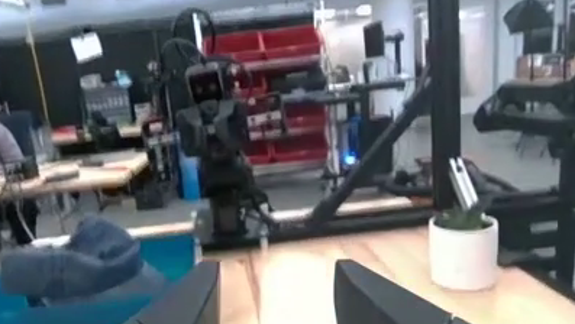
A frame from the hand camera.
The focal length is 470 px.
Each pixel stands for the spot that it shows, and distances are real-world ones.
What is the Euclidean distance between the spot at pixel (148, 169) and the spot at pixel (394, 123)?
About 1.97 m.
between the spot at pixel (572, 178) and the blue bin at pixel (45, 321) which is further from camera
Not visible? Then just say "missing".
The spot at pixel (572, 178).
